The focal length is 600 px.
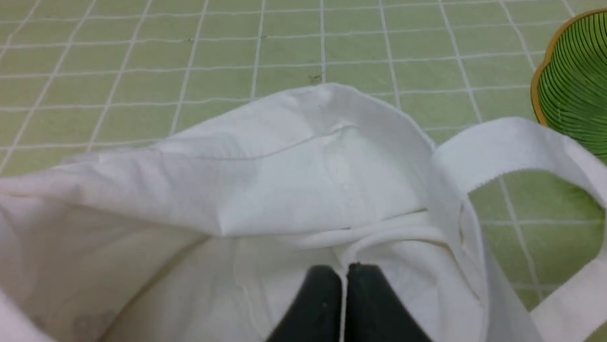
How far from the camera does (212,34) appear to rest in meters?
0.452

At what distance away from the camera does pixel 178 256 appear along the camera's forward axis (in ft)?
0.931

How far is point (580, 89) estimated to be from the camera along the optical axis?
355 millimetres

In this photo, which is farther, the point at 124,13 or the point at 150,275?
the point at 124,13

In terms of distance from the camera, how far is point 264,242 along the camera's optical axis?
0.931ft

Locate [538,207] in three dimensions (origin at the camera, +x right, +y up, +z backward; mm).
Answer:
(120, -19, -303)

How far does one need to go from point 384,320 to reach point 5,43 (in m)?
0.452

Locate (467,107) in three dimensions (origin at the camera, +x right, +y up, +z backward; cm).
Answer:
(10.1, 3.9, -36.8)

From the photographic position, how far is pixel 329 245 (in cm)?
27.7

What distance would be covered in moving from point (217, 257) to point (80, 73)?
0.210 m

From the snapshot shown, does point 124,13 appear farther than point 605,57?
Yes

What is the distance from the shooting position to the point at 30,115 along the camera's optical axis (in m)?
0.394

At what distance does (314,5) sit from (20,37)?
22.5 centimetres

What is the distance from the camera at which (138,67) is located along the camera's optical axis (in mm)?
425

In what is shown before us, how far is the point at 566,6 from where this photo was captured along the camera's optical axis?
450 millimetres

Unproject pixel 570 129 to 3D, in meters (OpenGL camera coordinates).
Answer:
(0.151, 0.024, -0.333)

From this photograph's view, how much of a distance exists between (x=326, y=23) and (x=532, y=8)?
0.158 meters

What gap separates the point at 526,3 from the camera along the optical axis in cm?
45.7

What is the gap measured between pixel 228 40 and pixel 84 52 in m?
0.104

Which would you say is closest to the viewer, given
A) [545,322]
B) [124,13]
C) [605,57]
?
[545,322]

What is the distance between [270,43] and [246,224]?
0.198m

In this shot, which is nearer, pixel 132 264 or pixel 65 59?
pixel 132 264

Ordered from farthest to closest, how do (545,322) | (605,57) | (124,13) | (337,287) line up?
1. (124,13)
2. (605,57)
3. (545,322)
4. (337,287)
